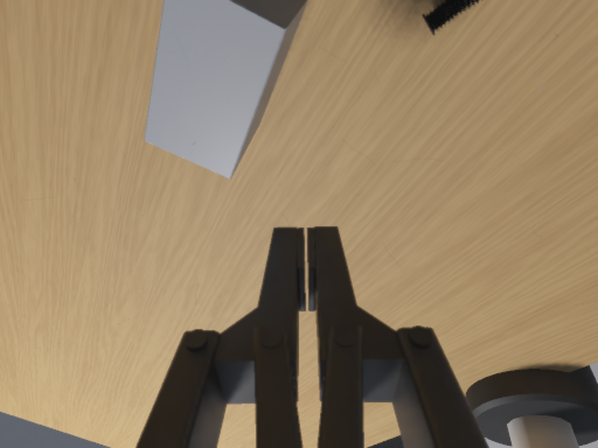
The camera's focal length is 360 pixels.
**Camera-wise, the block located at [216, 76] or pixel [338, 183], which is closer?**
block located at [216, 76]

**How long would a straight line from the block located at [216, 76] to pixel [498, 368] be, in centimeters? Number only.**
26.4

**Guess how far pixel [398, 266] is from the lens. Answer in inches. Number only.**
8.0

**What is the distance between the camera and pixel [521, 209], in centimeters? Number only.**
16.7

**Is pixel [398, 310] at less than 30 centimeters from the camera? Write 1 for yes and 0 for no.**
1

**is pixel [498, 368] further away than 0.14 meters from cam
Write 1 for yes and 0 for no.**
1

